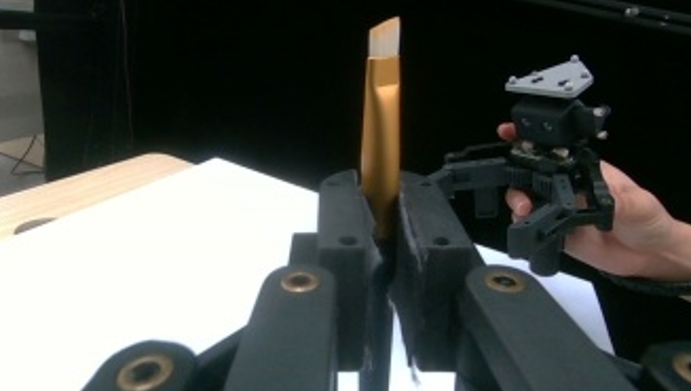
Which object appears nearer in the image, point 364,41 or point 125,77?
point 364,41

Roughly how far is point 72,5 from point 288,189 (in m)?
1.00

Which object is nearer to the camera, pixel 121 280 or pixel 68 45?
pixel 121 280

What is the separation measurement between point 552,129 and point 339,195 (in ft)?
0.90

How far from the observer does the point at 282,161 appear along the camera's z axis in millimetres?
1405

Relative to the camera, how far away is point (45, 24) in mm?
1099

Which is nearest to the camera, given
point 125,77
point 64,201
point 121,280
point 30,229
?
point 121,280

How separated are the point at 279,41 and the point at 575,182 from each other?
3.646 feet

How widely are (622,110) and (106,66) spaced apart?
1373 mm

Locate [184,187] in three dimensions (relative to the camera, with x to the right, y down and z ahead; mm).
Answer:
(-188, -10, 530)

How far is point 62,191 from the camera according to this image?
1.623 feet

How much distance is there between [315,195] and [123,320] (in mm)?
308

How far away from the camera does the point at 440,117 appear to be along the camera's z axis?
46.90 inches

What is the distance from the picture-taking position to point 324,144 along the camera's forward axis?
1.34 m

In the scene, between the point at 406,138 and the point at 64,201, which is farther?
the point at 406,138

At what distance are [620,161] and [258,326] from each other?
120.9 centimetres

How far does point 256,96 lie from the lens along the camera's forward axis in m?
1.37

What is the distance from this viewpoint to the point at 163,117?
1521 mm

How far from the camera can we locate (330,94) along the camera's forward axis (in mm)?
1284

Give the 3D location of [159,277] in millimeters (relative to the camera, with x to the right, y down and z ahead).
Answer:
(-151, 67, 368)

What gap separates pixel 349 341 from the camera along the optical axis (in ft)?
0.27

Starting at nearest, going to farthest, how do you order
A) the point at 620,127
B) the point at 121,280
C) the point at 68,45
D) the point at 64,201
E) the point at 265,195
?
the point at 121,280 → the point at 64,201 → the point at 265,195 → the point at 620,127 → the point at 68,45

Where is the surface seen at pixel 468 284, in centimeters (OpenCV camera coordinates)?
(1.9, 1.4, 7.3)
